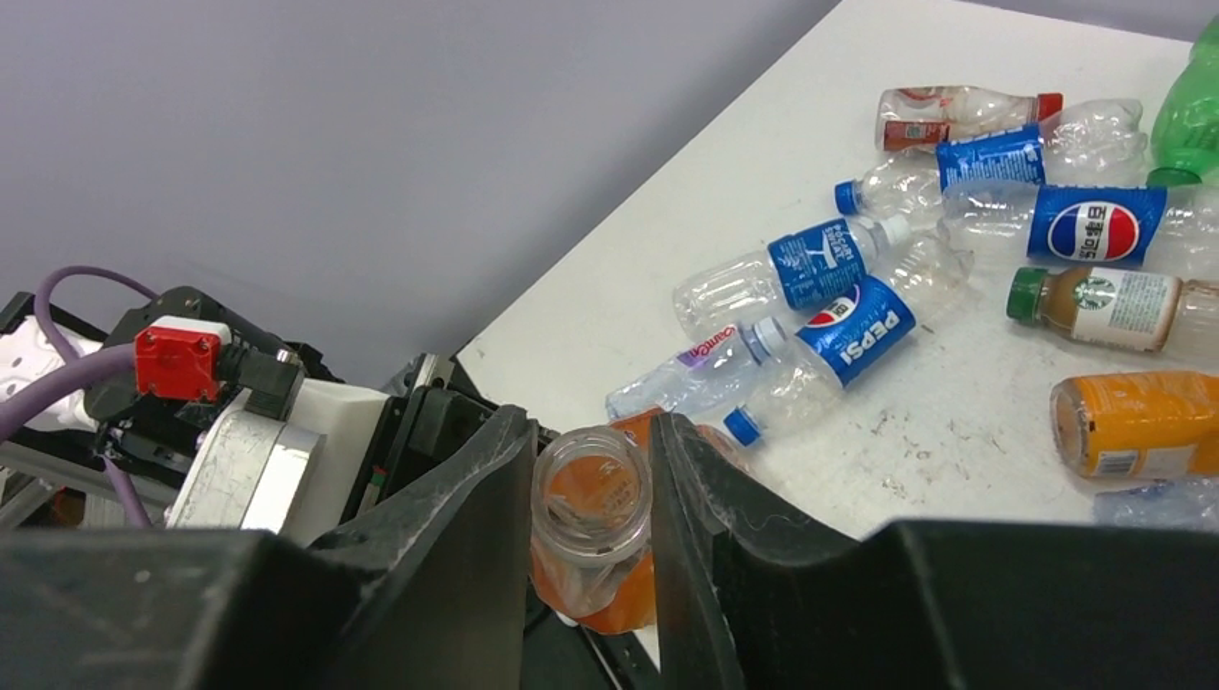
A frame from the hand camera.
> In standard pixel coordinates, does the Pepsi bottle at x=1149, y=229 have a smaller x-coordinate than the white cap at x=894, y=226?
no
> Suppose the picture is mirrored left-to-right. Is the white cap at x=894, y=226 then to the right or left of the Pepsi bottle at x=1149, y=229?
right
